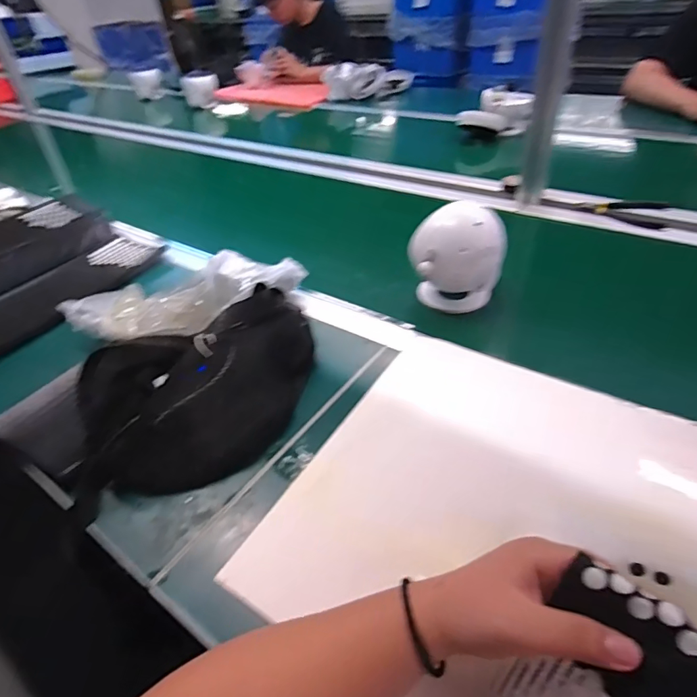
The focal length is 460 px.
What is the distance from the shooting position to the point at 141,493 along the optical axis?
43.7 centimetres

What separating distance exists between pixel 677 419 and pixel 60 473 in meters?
0.601

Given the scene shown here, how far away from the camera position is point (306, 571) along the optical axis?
1.216ft

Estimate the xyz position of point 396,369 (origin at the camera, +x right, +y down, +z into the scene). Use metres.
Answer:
(0.057, 0.025, 0.539)

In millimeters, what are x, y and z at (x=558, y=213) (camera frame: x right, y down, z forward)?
(384, -247, 844)

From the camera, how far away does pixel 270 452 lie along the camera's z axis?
45.5 centimetres

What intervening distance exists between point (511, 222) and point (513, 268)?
9.6cm

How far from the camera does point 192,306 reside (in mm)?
621

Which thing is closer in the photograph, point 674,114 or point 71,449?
point 71,449

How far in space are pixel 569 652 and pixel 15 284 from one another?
35.19 inches

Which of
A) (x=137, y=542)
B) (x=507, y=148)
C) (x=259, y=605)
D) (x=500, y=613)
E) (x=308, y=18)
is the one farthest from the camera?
(x=308, y=18)

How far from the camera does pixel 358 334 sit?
59.7 centimetres

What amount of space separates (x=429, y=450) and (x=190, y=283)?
410 millimetres

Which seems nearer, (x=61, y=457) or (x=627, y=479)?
(x=627, y=479)

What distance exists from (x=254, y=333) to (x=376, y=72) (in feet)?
4.865

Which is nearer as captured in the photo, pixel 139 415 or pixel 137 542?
pixel 137 542

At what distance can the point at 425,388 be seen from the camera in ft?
1.719

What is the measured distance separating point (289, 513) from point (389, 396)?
0.169 metres

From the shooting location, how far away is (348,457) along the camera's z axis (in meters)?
0.446

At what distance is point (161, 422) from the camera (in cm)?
44.6

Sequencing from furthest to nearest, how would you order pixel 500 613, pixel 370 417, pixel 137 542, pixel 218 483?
pixel 370 417 → pixel 218 483 → pixel 137 542 → pixel 500 613

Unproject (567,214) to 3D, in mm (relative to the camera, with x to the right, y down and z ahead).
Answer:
(398, -244, 839)

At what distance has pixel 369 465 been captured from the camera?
1.443 ft
